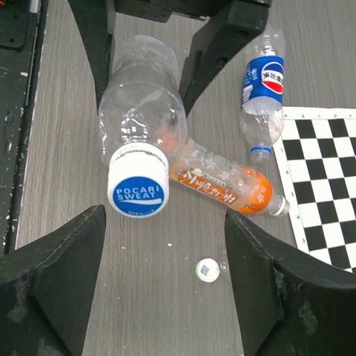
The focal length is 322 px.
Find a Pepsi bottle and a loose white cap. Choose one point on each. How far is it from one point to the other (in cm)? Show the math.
Pepsi bottle: at (265, 80), depth ≈ 48.6 cm
Loose white cap: at (208, 268), depth ≈ 43.0 cm
Gap in the image plane ≈ 28.6 cm
Depth gap = 48.6 - 43.0 = 5.6 cm
Straight-line distance = sqrt(gap in the image plane^2 + depth gap^2) = sqrt(28.6^2 + 5.6^2) = 29.1 cm
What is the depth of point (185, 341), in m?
0.40
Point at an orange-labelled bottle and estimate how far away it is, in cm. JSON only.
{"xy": [219, 181], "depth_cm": 41.3}
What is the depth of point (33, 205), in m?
0.39
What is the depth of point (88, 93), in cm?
45.5
